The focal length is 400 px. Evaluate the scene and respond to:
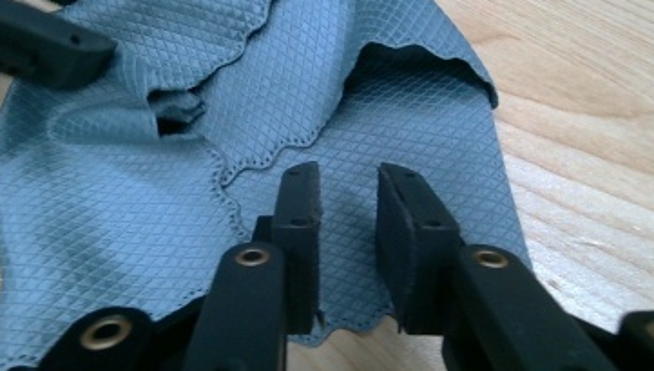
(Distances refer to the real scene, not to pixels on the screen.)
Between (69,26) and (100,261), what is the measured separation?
0.058m

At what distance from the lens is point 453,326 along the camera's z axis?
67 mm

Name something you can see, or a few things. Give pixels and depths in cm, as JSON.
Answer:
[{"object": "cloth", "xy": [116, 192], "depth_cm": 10.1}]

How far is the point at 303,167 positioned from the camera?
94 millimetres

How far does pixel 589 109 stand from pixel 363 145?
0.079 m

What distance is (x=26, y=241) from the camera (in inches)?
3.56

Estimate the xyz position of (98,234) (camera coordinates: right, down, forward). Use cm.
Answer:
(-5.6, 1.2, 9.5)

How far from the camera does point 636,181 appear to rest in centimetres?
11.7

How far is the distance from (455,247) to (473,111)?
0.052 m

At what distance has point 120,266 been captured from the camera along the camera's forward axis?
93 millimetres

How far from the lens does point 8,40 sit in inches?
3.80

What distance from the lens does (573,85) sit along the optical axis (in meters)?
0.132

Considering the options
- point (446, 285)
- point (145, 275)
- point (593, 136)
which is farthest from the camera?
point (593, 136)

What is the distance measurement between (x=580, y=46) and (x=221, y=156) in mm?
129

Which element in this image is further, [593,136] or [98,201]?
[593,136]

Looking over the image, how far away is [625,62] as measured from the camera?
13.6cm

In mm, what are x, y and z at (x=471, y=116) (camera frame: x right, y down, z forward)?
(39, -19, 107)
